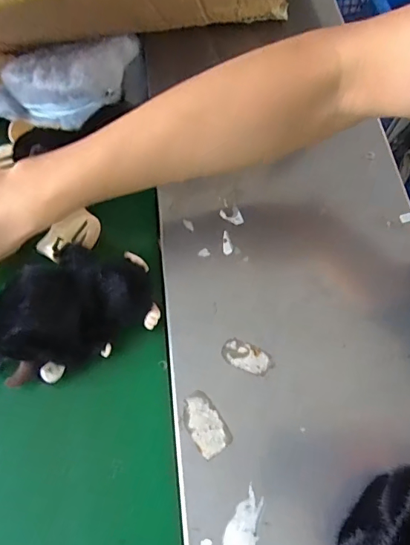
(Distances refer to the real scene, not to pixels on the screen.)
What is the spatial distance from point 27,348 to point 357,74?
314mm

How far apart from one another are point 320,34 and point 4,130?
14.10 inches

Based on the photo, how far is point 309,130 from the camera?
31.6 cm

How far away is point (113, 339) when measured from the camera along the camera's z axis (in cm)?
37.0

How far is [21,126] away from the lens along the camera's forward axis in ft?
1.646

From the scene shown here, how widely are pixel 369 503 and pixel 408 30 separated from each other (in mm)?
288

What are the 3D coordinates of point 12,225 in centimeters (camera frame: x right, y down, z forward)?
(-14.4, -3.3, 35.3)

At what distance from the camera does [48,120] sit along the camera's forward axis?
49.8 centimetres

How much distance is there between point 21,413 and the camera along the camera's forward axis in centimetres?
37.0

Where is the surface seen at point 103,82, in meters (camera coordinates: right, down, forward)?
(-0.102, -0.201, 0.488)

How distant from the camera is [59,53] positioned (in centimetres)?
50.3

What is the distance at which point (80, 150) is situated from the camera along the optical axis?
332 millimetres

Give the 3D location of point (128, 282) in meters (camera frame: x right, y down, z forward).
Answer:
(-0.062, 0.011, 0.374)

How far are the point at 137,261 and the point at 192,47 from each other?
0.285m

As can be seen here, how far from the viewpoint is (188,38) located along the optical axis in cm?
52.3

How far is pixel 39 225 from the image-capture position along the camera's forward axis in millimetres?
350
